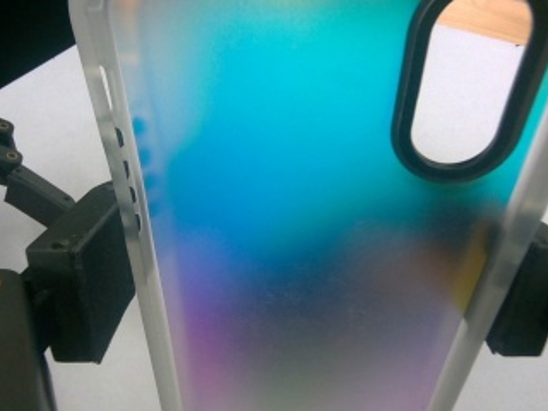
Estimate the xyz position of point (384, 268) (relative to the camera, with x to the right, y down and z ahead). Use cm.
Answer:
(2.2, 1.2, 7.5)

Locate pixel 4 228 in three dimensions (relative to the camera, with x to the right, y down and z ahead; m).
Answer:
(-0.212, 0.018, 0.281)

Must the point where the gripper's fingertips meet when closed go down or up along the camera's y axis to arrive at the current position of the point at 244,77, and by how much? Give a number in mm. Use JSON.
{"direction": "up", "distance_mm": 26}

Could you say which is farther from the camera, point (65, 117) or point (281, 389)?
point (65, 117)

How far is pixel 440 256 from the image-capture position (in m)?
0.07

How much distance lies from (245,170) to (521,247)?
0.176 ft

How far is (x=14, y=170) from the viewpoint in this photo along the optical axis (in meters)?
0.18

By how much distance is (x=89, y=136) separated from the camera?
332 millimetres

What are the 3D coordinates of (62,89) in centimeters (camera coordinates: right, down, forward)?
(-22.6, -12.3, 38.4)

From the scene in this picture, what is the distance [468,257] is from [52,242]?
0.08m

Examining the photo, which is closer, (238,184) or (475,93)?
(238,184)

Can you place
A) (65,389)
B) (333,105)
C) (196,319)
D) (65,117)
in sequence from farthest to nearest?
(65,117) > (65,389) > (196,319) > (333,105)

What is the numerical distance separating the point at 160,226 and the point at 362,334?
0.163 ft

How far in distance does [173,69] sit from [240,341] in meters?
0.06

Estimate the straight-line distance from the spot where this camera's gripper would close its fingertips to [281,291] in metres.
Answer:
0.04

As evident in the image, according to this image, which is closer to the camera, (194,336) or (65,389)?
(194,336)

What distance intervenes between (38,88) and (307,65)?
17.45 inches

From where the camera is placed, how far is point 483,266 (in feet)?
0.24

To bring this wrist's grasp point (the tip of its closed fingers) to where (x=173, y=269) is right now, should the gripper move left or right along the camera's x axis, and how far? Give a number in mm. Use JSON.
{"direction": "left", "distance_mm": 24}

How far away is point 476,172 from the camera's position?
6.5 centimetres

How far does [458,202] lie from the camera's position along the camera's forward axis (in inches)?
2.65

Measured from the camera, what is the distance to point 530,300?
75 mm

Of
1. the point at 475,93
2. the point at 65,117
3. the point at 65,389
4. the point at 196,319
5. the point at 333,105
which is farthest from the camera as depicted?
the point at 65,117

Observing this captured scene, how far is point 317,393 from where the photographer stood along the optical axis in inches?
3.71

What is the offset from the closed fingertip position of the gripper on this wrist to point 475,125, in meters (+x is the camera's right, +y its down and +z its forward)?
(0.140, -0.064, 0.160)

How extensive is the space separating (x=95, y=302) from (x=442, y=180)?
6.9cm

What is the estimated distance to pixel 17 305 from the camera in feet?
0.19
